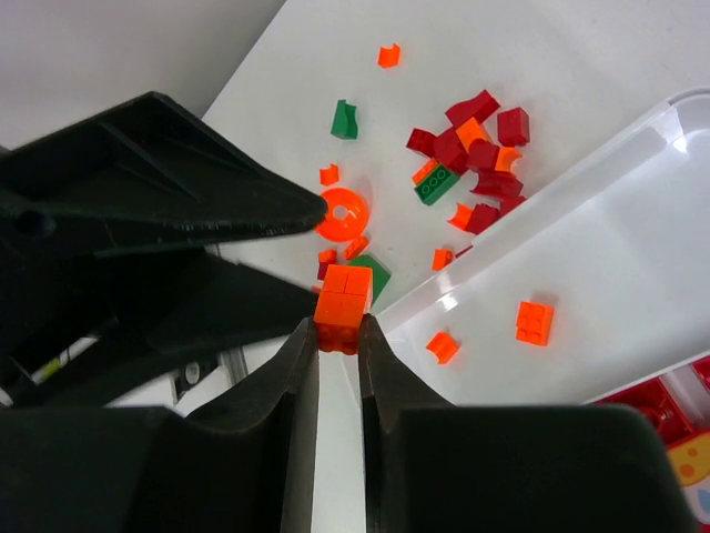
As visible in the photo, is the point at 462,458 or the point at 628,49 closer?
the point at 462,458

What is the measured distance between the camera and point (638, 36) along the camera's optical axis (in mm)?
254

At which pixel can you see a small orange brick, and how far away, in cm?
(342, 298), 14.9 cm

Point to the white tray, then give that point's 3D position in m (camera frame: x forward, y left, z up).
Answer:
(621, 211), at (0.243, -0.148, 0.033)

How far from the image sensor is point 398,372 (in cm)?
9.4

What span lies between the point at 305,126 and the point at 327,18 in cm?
11.3

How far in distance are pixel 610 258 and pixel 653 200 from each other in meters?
0.037

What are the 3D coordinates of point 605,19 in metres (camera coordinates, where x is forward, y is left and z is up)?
(0.267, -0.153, 0.154)

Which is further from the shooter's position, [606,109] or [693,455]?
[606,109]

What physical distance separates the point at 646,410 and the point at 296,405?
19.6 cm

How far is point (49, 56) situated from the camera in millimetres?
542

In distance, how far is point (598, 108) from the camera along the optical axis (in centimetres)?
26.3

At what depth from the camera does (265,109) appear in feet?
1.649

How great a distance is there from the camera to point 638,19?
0.837 feet

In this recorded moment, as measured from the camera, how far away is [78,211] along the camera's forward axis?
0.401 feet

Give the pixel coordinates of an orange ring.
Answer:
[341,211]

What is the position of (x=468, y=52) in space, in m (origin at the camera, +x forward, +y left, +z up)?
(0.330, -0.085, 0.164)

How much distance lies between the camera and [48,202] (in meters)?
0.122

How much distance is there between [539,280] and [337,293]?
0.552ft

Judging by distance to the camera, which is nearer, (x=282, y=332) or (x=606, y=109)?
(x=282, y=332)
